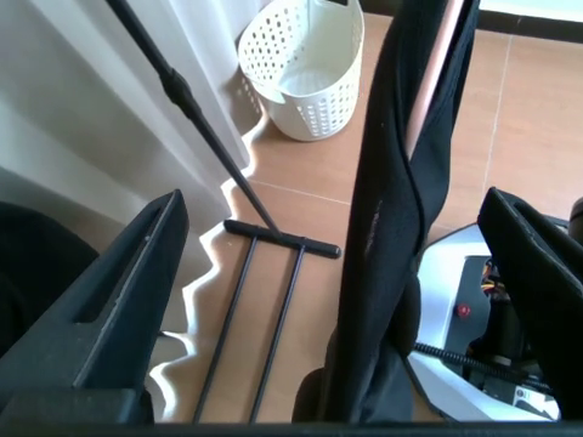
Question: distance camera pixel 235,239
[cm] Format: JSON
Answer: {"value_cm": 140}

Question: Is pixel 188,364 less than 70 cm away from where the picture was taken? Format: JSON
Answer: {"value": false}

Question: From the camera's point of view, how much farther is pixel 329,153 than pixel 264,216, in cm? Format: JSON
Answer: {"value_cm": 26}

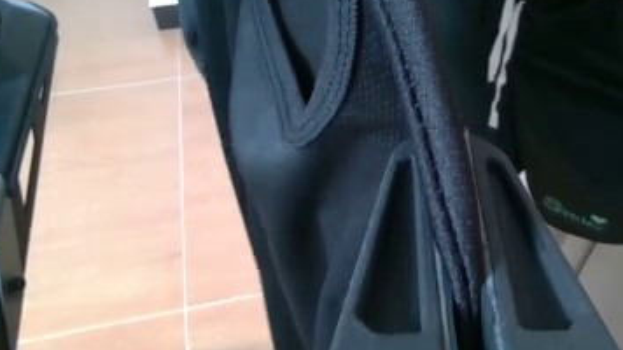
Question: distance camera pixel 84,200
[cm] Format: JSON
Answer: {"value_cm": 156}

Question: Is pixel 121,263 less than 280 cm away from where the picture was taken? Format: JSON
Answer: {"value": true}

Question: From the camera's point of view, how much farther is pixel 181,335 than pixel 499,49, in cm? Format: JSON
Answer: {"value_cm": 76}

